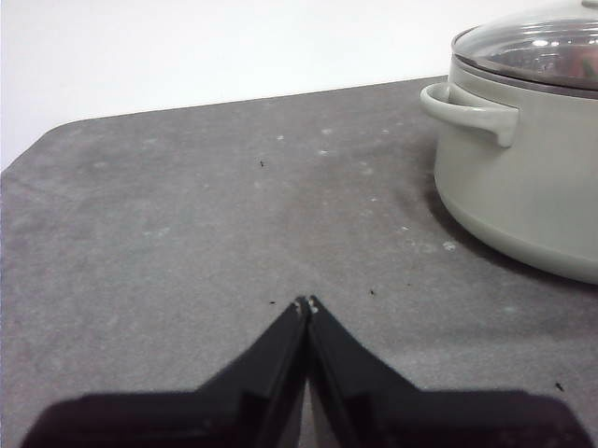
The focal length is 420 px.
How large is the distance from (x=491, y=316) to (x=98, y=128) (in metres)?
0.662

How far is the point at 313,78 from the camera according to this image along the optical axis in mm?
772

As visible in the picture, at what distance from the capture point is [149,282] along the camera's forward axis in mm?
347

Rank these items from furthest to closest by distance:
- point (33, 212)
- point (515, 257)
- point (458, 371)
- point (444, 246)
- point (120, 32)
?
1. point (120, 32)
2. point (33, 212)
3. point (444, 246)
4. point (515, 257)
5. point (458, 371)

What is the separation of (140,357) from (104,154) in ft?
1.329

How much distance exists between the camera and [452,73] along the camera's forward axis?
31.3 cm

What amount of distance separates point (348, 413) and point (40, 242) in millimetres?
433

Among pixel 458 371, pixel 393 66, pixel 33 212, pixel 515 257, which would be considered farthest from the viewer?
pixel 393 66

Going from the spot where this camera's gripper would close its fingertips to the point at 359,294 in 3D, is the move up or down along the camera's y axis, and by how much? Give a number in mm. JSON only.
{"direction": "down", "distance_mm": 25}

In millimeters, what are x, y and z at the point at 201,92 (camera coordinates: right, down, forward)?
(-186, -234, 755)

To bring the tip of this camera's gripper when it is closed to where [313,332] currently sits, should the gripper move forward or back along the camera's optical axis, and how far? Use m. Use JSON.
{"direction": "back", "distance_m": 0.028}

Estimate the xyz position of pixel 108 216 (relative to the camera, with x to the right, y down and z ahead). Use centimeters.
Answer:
(-20.6, -0.9, 44.5)

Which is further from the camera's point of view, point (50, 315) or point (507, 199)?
point (50, 315)

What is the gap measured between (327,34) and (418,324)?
0.603 metres

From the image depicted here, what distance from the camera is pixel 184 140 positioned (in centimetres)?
61.6

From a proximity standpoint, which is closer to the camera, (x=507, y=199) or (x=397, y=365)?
(x=397, y=365)

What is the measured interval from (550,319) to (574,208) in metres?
0.075

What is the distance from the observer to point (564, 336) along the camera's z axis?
10.42 inches

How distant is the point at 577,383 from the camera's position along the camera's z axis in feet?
0.779

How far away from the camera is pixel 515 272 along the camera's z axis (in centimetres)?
31.8

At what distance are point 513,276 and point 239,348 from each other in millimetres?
204

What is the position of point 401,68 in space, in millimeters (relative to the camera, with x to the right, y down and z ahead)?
(176, -289, 787)

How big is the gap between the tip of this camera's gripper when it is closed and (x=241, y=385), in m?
0.054

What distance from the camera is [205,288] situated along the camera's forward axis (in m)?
0.334

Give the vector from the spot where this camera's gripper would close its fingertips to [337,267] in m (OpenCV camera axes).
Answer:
(0.026, 0.008, 0.211)

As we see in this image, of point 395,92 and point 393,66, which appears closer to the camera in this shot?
point 395,92

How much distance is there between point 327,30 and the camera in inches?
28.86
